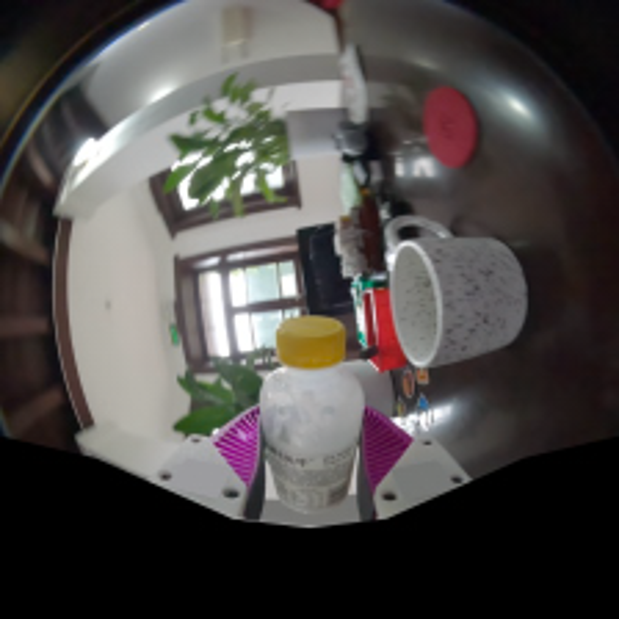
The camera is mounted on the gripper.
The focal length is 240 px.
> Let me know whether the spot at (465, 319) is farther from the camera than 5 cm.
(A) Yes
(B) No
(A) Yes
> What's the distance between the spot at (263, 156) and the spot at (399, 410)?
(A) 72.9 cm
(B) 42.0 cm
(A) 72.9 cm
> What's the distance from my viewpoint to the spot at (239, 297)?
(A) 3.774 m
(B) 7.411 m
(A) 3.774 m
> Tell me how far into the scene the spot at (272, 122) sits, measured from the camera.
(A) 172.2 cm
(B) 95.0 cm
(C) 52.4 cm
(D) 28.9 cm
(C) 52.4 cm
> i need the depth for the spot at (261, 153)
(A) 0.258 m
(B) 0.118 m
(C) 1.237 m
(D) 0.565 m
(D) 0.565 m
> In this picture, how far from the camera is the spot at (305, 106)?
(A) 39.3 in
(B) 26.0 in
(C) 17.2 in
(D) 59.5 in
(A) 39.3 in
